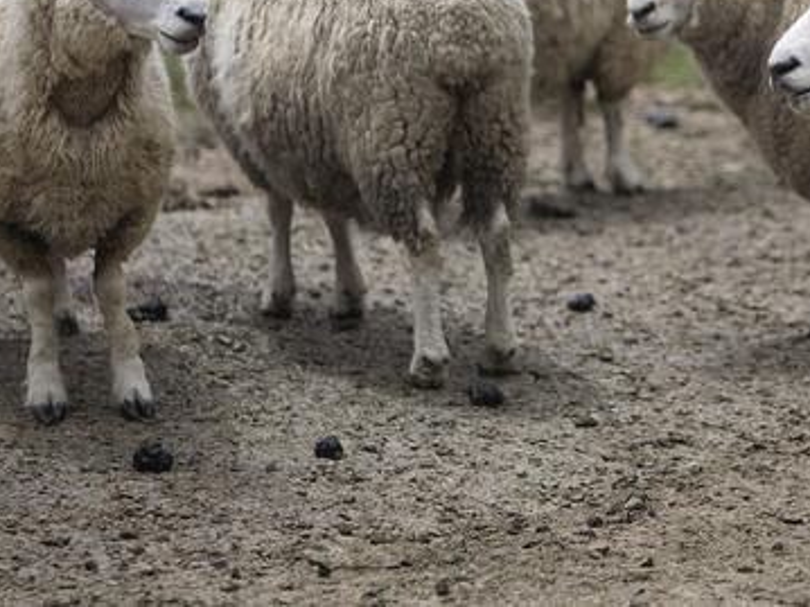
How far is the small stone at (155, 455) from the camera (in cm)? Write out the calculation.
Edges: (131, 458), (175, 457)
True size ≈ 13.1 cm
Apparent size = √((175 − 131)² + (458 − 457)²) = 44 px
Focal length ≈ 2160 px
Depth = focal length × true size / apparent size = 2160 × 13.1 / 44 = 643.1 cm
